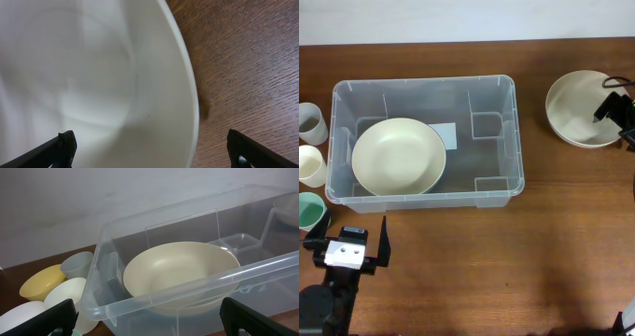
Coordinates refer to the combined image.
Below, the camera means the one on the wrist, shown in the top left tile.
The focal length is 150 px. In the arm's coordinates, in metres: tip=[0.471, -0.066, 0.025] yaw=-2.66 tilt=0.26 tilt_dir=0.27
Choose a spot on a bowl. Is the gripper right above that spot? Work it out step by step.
Bowl: pixel (93, 70)
Where the gripper would land: (157, 113)
Error right in the picture ≈ -0.055 m
Error up in the picture ≈ 0.031 m
Picture right, in the arm's axes = (cos(yaw), sin(yaw)) = (cos(-2.66), sin(-2.66)) = (-0.886, -0.463)
Picture up, in the arm's axes = (-sin(yaw), cos(yaw)) = (0.463, -0.886)
Move = error right · picture right + error up · picture up = -0.055 · (-0.886, -0.463) + 0.031 · (0.463, -0.886) = (0.063, -0.002) m
Goal = tip + move = (0.471, -0.066) + (0.063, -0.002) = (0.534, -0.068) m
Length of the move = √(0.063² + (-0.002)²) = 0.063 m
Lined up (within 0.02 m)? 0.063 ≥ 0.02, so no
